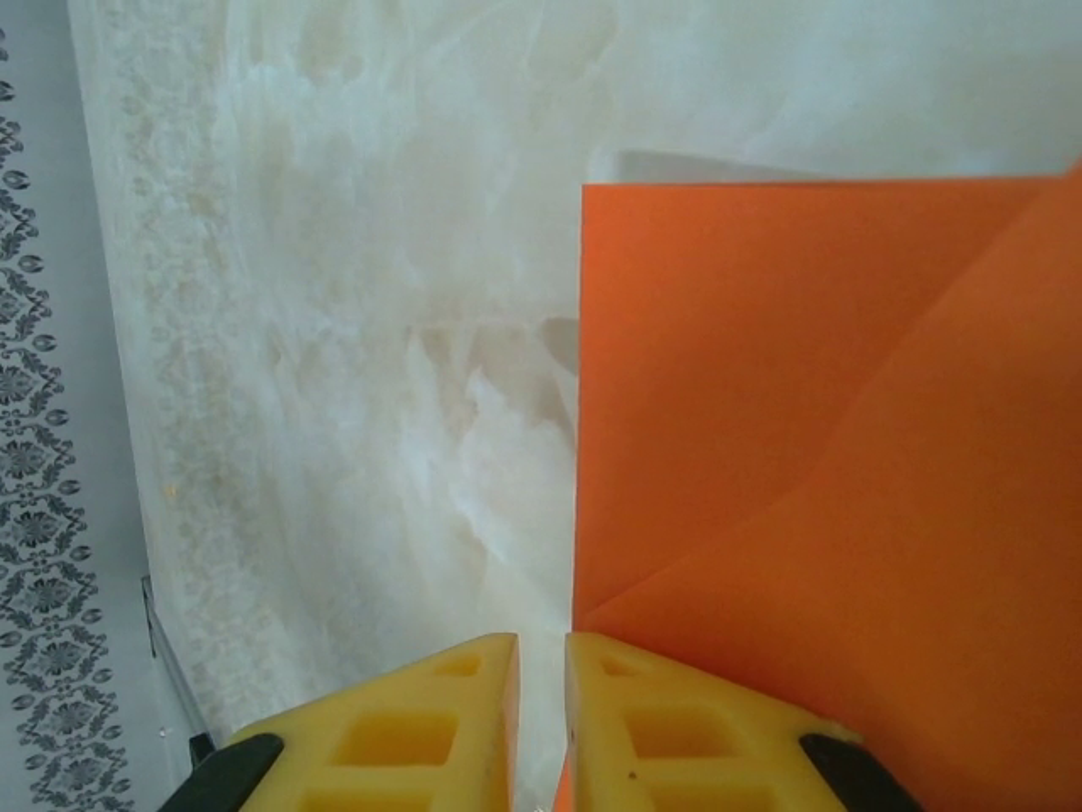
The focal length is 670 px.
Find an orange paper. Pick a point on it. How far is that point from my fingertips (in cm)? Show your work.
Where the fingertips would meet: pixel (546, 664), depth ≈ 9.3 cm
Orange paper: pixel (832, 406), depth ≈ 6.1 cm
Ahead = object depth - fingertip depth = 6.1 - 9.3 = -3.2 cm
Right of the fingertips ≈ 2.6 cm
Down from the fingertips ≈ -3.6 cm
Distance = √(ahead² + right² + down²) = √((-3.2)² + 2.6² + (-3.6)²) = 5.5 cm
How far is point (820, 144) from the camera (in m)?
0.062
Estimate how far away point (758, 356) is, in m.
0.065
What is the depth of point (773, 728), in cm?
6.4
